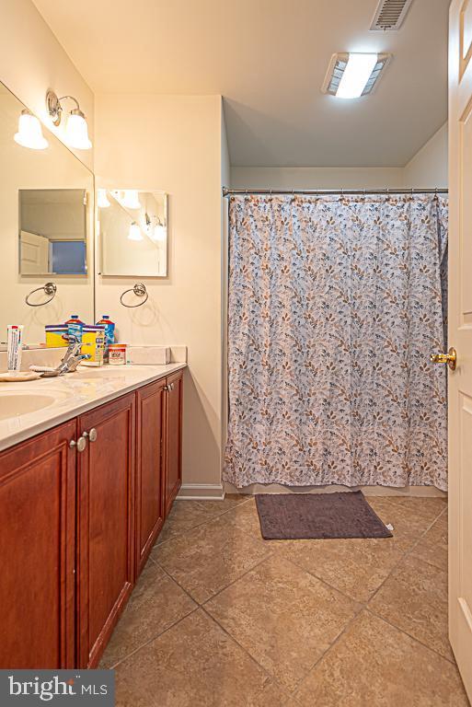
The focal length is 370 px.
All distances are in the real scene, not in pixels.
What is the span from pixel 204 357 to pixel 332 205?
4.21ft

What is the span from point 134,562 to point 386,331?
1.92 meters

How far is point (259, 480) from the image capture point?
95.3 inches

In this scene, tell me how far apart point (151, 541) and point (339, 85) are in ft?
8.55

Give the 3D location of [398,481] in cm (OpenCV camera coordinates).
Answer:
(106, 83, 239)

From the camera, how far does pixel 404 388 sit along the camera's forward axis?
2.37m

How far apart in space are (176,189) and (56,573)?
2152 millimetres

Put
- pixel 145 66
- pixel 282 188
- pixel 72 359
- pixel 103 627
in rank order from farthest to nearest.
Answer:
pixel 282 188
pixel 145 66
pixel 72 359
pixel 103 627

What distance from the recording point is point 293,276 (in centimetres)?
238

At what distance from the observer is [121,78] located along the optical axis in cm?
215

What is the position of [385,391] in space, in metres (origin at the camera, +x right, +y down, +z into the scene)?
(0.97, 0.25, 2.38)

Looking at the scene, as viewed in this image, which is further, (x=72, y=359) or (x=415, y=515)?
(x=415, y=515)

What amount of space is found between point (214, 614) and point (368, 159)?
10.9ft

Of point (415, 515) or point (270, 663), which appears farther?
point (415, 515)

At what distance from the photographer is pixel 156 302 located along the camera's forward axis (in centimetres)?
235

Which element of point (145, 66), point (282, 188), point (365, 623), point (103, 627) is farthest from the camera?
point (282, 188)

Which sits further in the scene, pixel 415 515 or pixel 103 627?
pixel 415 515

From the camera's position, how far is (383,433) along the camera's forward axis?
239cm

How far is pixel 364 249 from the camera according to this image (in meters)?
2.38

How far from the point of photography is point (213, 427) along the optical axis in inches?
93.3

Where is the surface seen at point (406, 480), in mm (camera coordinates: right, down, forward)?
(1103, 820, 2385)

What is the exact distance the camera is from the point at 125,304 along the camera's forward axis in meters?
2.35

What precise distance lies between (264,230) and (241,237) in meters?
0.16
